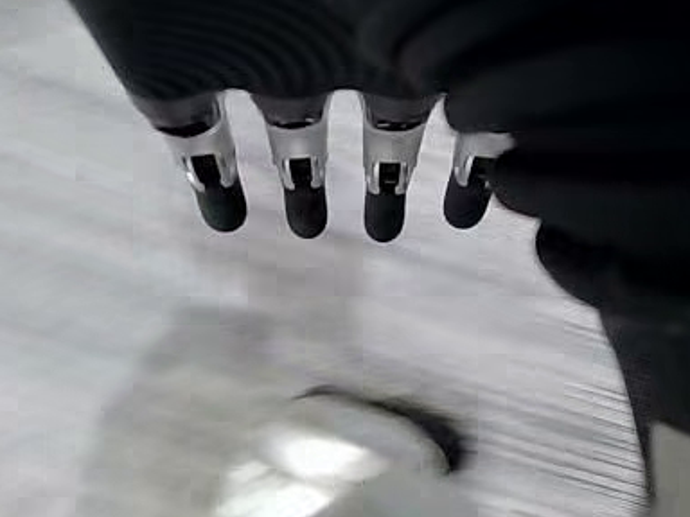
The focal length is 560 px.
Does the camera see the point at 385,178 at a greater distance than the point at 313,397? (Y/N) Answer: N
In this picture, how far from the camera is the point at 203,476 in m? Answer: Maybe 0.572 metres.
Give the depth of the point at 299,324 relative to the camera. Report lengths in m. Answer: The point at 299,324 sits about 0.610 metres away.
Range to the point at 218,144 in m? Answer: That's 0.150 metres.
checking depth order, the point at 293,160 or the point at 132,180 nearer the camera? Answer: The nearer one is the point at 293,160.
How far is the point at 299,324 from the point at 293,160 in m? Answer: Estimated: 0.442 metres.
